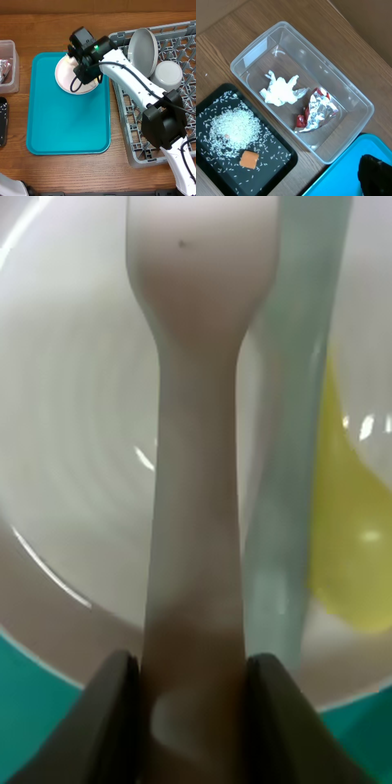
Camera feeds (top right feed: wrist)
Q1. In 3D, how far are the fingertips from the orange cube at (249, 159) (cm)? Round it.
A1. 36 cm

Q2. Does the napkin at (283, 92) appear on the left or right relative to the tool tip?
A2. Right

Q3. What distance lies between the red sachet at (301, 121) and the tips of the gripper (cm)? Round it.
A3. 36 cm

